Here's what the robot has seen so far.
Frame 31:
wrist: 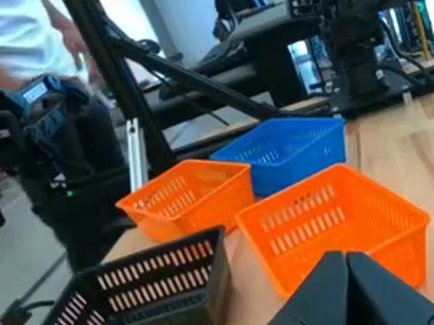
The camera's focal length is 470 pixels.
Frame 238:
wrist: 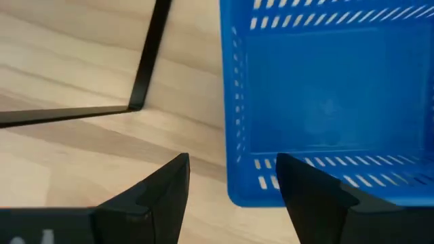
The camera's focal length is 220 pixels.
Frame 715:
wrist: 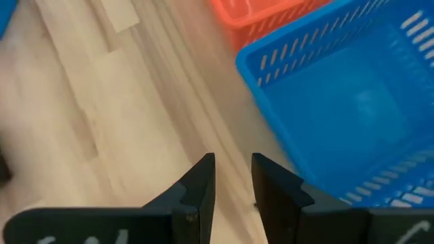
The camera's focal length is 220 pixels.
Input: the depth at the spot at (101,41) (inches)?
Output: 13.4 in.
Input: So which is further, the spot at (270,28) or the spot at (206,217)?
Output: The spot at (270,28).
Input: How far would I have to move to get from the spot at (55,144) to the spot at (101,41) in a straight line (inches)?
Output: 6.7 in.
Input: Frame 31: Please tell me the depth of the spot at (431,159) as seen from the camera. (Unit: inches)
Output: 19.0 in.
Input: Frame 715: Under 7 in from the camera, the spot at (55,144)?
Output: No.
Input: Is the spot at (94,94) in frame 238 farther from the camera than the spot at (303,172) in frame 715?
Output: Yes.
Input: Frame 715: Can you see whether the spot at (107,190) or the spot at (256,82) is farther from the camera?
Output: The spot at (107,190).
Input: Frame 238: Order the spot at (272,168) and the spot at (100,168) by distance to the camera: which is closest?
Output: The spot at (272,168).
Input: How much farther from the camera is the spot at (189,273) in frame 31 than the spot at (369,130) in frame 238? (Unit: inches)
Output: 10.8 in.
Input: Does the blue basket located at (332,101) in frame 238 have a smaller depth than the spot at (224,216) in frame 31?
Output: Yes.
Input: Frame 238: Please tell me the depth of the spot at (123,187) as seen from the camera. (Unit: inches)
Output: 7.2 in.
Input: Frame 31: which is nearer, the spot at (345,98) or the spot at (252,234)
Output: The spot at (252,234).
